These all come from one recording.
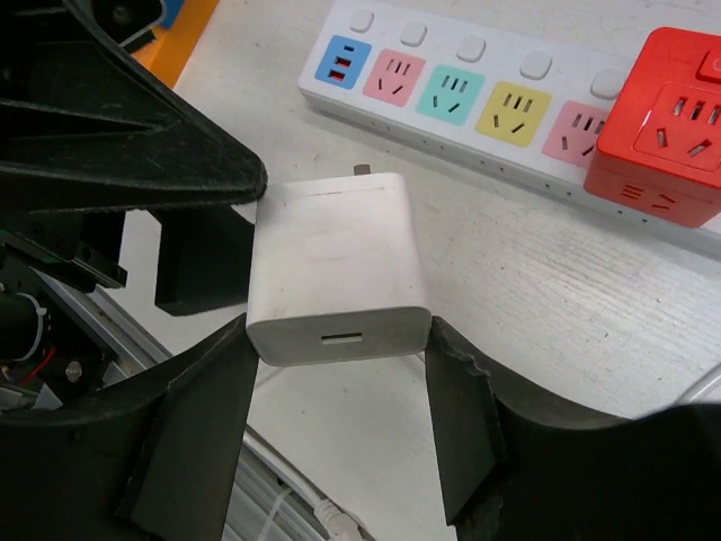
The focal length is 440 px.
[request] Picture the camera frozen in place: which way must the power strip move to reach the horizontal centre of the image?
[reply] Left.
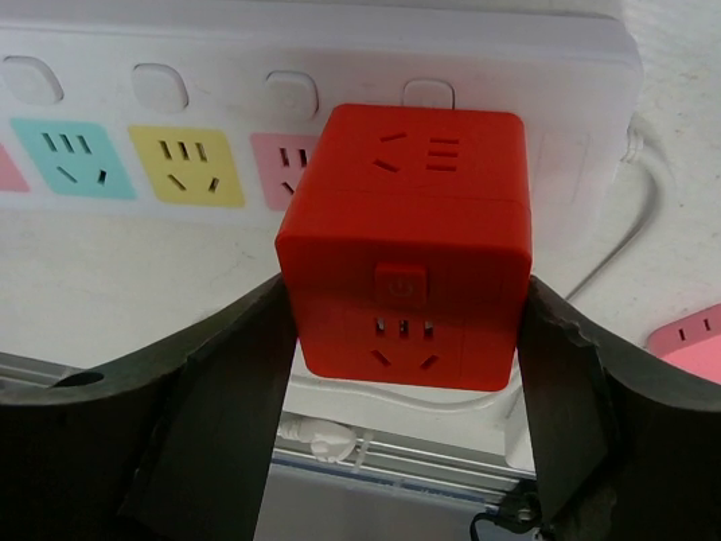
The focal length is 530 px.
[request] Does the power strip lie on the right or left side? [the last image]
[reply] Left.
